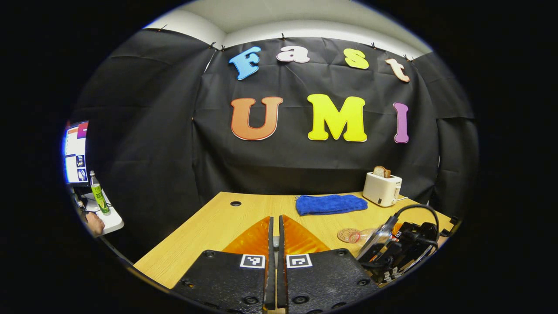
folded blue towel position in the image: (331, 204)
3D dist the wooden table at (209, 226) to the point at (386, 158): 947mm
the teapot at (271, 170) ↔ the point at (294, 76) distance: no teapot in this image
